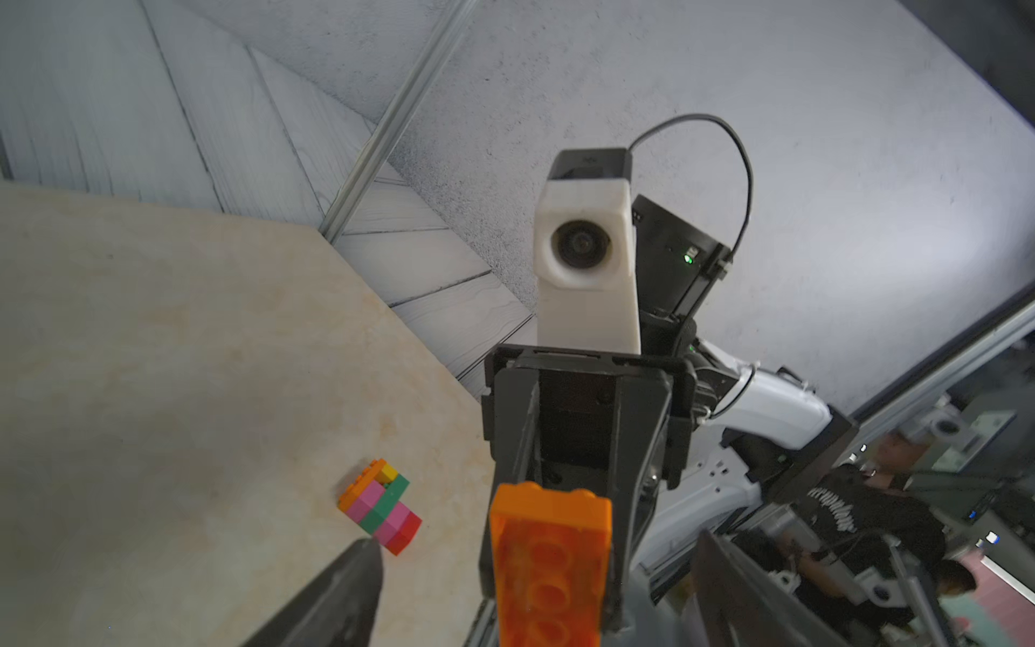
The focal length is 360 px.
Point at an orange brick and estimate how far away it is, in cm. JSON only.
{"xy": [551, 559], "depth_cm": 9.2}
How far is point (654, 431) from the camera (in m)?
0.129
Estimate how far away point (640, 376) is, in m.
0.148
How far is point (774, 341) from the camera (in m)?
0.665
